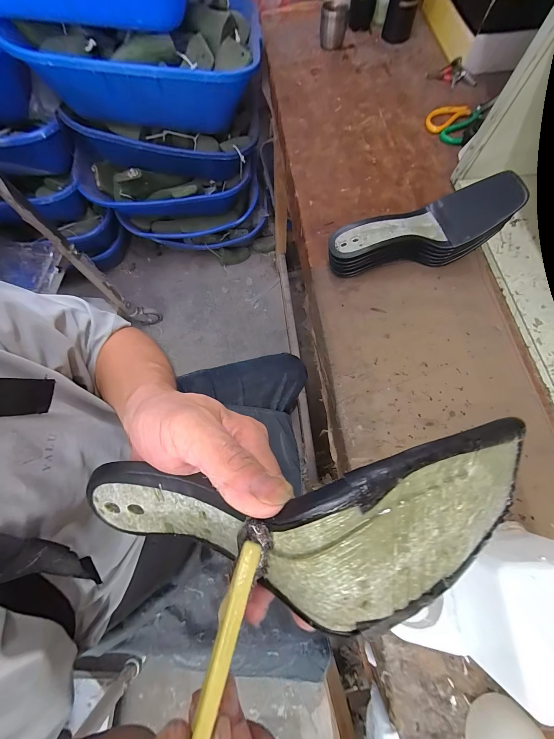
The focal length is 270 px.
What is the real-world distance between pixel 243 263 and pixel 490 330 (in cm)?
110.1

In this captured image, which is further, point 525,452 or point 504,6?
point 504,6

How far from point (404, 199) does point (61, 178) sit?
3.682ft

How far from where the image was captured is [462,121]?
540 millimetres

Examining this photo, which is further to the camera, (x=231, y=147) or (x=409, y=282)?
(x=231, y=147)

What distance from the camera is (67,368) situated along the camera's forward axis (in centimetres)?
24.7

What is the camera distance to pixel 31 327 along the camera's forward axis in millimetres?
220

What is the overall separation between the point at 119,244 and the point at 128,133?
19.96 inches

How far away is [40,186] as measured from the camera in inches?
36.24

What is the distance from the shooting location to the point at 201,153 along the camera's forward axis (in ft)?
2.63

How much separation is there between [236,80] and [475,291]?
734 mm

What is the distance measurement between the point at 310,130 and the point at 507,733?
899 millimetres

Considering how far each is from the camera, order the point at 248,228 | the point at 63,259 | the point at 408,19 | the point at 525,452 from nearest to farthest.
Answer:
the point at 525,452 < the point at 408,19 < the point at 63,259 < the point at 248,228

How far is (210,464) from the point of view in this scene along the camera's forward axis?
0.400 feet

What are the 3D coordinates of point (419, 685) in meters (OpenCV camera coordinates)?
(0.150, 0.332, 0.279)

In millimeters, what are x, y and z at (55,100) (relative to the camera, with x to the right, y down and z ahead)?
(-602, -733, 722)

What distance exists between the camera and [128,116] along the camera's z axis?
741 millimetres

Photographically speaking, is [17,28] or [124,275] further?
[124,275]

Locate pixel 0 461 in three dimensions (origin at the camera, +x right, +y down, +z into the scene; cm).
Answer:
(-18.2, 6.1, 17.5)

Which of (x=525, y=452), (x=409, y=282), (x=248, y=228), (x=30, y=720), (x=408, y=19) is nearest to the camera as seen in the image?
(x=30, y=720)

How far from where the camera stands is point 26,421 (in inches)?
7.56

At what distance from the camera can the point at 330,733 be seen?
29.48 inches

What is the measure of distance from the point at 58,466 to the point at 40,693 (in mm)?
144
